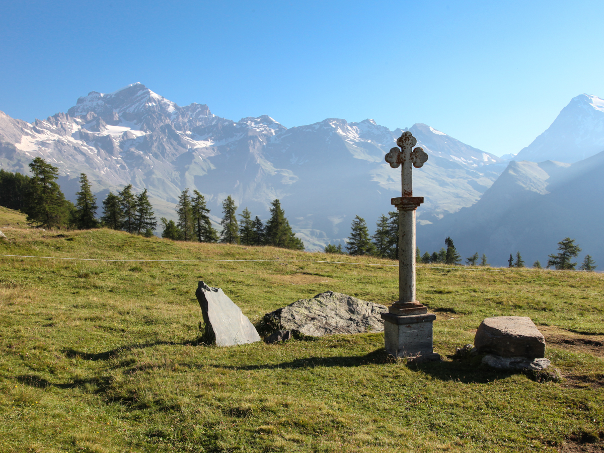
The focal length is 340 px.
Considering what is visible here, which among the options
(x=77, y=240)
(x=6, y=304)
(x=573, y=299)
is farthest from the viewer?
(x=77, y=240)

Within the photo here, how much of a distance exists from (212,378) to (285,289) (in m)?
12.4

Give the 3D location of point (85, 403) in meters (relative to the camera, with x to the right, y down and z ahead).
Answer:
(-3.97, 3.25, 6.31)

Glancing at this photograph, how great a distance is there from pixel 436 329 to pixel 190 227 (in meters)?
55.6

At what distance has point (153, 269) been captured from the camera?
21.7 meters

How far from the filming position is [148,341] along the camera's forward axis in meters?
9.95

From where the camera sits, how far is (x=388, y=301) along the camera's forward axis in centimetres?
1673

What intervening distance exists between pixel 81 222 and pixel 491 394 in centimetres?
6346

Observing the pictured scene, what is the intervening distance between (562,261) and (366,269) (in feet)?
198

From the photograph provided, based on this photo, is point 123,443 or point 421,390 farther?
point 421,390

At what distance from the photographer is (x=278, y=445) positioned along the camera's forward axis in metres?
4.95

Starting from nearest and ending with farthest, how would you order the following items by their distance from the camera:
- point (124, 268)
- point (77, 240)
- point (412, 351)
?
point (412, 351)
point (124, 268)
point (77, 240)

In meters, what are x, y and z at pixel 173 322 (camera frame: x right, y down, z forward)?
(-4.48, 3.34, 12.01)

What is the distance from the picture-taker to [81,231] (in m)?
28.7

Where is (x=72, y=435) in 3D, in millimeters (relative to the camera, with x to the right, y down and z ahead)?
(-3306, 3002, 4961)

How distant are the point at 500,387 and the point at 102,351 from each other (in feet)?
31.3

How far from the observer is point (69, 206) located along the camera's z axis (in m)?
71.2

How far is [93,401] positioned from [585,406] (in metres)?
8.72

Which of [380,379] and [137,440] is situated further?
[380,379]

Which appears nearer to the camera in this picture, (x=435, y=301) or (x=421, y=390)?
(x=421, y=390)

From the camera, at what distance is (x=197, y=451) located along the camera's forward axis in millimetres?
4918

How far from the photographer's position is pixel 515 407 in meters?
6.05

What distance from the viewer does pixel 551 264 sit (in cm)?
6681
